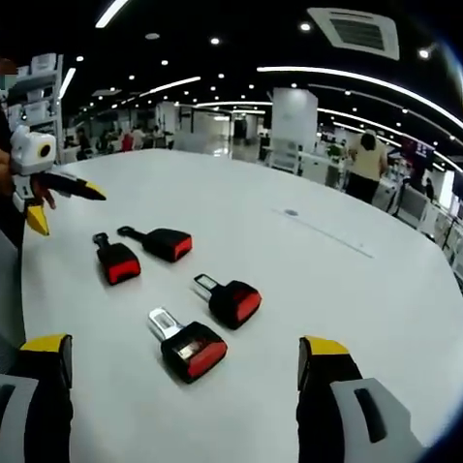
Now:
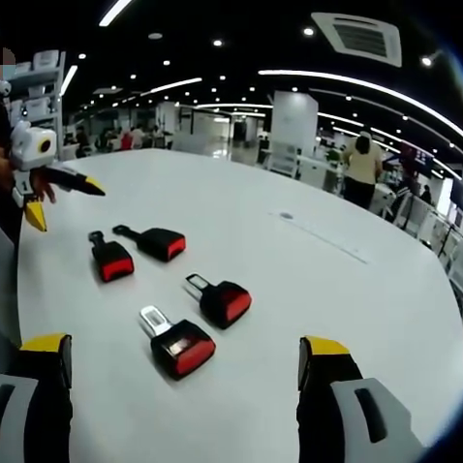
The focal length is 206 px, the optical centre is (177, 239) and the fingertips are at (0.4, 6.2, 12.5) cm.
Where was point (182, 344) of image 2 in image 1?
[193, 347]
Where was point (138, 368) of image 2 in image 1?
[147, 371]
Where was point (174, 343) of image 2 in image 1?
[185, 346]
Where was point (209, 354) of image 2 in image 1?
[221, 355]
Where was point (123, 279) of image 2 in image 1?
[130, 281]
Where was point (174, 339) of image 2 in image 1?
[185, 342]
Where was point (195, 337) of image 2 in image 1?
[206, 339]
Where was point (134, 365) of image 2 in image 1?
[142, 368]
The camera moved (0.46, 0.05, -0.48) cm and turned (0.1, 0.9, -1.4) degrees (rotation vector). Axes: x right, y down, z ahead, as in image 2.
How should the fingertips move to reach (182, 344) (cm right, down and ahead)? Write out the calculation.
In image 1: (193, 347)
Lens distortion: too large to triangulate
Depth ~ 16.8 cm
Right of the camera ~ 0.4 cm
Down from the camera ~ 9.4 cm
From the fingertips = (right, down, depth) - fingertips = (0.4, 9.4, 16.8) - (0.4, 6.2, 12.5) = (0.0, 3.2, 4.3) cm
Between the fingers? no
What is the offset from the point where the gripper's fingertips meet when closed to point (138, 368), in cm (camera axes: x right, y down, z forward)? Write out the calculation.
In image 1: (147, 371)
Lens distortion: too large to triangulate
Depth ~ 17.3 cm
Right of the camera ~ -3.9 cm
Down from the camera ~ 12.8 cm
From the fingertips = (right, down, depth) - fingertips = (-3.9, 12.8, 17.3) - (0.4, 6.2, 12.5) = (-4.3, 6.6, 4.8) cm
Between the fingers? no
